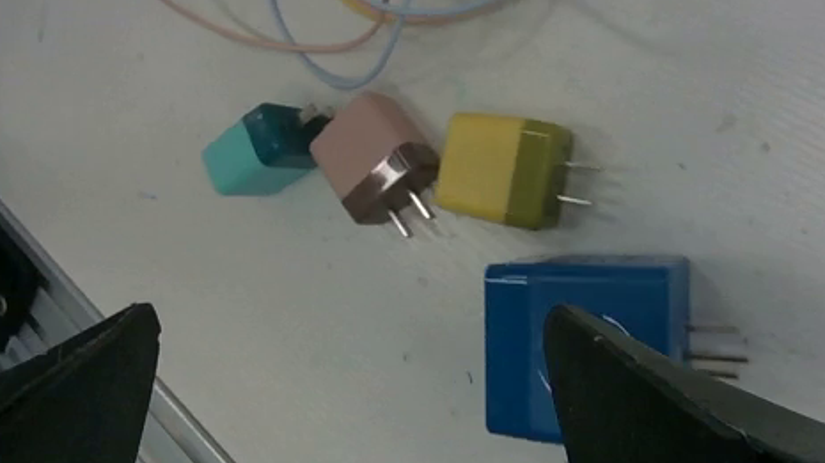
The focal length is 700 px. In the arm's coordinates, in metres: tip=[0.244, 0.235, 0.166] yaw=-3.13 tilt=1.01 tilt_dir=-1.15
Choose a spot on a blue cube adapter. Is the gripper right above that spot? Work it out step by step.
Blue cube adapter: at (520, 348)
Going straight down, the gripper lands at: (509, 295)
Offset right in the picture ≈ 0.004 m
Offset up in the picture ≈ -0.017 m
Picture right, in the arm's axes = (cos(yaw), sin(yaw)) = (cos(-3.13), sin(-3.13)) = (-1.000, -0.012)
Picture up, in the arm's axes = (-sin(yaw), cos(yaw)) = (0.012, -1.000)
Move = offset right × picture right + offset up × picture up = 0.004 × (-1.000, -0.012) + (-0.017) × (0.012, -1.000) = (-0.004, 0.017) m
Target = tip + move = (0.244, 0.235) + (-0.004, 0.017) = (0.240, 0.252) m
Length of the move = √((-0.004)² + 0.017²) = 0.017 m
Lined up (within 0.02 m)? 0.017 < 0.02, so yes
